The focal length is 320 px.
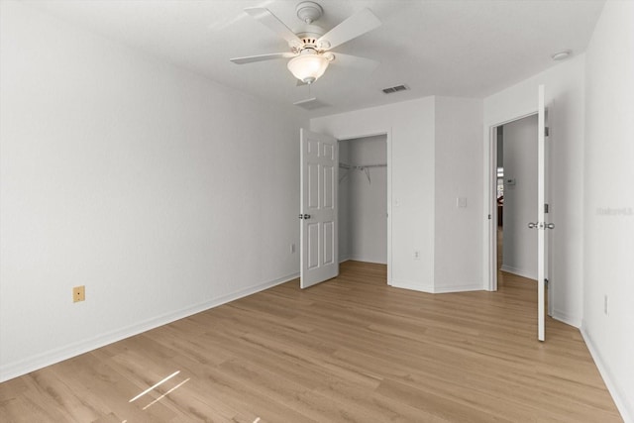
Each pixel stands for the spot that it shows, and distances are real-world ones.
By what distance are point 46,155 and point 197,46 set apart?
1.37 meters

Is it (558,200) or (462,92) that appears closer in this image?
(558,200)

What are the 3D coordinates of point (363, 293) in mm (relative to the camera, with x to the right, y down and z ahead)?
(559, 999, 3893)

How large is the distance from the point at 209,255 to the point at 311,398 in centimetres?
199

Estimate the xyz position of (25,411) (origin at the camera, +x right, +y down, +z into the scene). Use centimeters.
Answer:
(-159, 109, 175)

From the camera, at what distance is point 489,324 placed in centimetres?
289

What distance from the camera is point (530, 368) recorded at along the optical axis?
213 cm

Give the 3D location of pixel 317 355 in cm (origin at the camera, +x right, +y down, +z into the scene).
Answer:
(0, 105, 235)

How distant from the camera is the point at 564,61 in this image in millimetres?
2906

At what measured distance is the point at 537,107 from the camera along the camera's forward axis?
3.17 m

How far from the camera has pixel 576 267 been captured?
2814mm

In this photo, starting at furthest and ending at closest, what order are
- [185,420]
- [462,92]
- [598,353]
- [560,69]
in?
[462,92], [560,69], [598,353], [185,420]

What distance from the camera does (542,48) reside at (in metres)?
2.65

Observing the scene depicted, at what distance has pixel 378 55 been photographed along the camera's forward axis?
2.80 metres

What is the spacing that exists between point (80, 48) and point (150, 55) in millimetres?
537

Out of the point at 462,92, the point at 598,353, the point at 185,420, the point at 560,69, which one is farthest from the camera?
the point at 462,92

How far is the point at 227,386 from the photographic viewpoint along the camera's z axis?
196 centimetres

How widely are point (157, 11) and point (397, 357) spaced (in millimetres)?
2902

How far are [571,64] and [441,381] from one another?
9.62ft

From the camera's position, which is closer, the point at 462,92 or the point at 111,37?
the point at 111,37

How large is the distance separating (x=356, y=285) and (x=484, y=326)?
5.60ft

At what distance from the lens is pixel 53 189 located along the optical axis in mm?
2240

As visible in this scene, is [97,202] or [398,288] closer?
[97,202]
